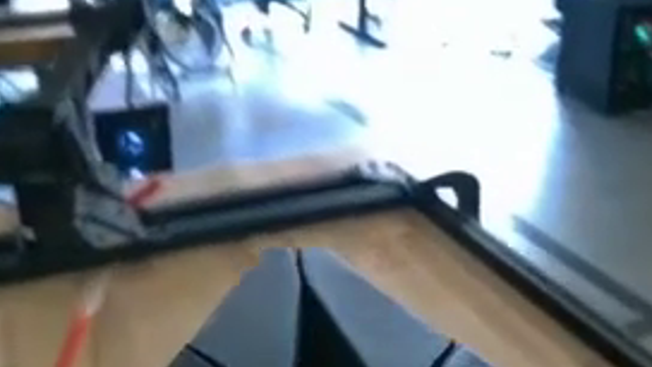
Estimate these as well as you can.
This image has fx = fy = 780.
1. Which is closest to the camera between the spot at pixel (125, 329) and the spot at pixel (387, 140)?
the spot at pixel (125, 329)
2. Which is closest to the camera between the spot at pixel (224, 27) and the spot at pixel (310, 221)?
the spot at pixel (310, 221)
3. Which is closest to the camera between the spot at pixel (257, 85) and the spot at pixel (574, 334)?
the spot at pixel (574, 334)
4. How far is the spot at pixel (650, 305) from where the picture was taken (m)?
approx. 2.21 m
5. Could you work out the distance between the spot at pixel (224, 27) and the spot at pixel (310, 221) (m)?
approx. 3.84 m
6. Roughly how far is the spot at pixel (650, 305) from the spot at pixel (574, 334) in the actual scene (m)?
approx. 1.74 m
